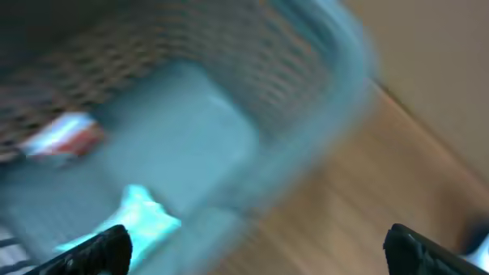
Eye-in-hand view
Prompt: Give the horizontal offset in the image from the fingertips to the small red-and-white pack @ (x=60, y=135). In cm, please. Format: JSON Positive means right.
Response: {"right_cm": -27.3}

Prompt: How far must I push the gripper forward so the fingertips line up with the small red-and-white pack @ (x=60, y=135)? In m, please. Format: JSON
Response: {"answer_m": 0.255}

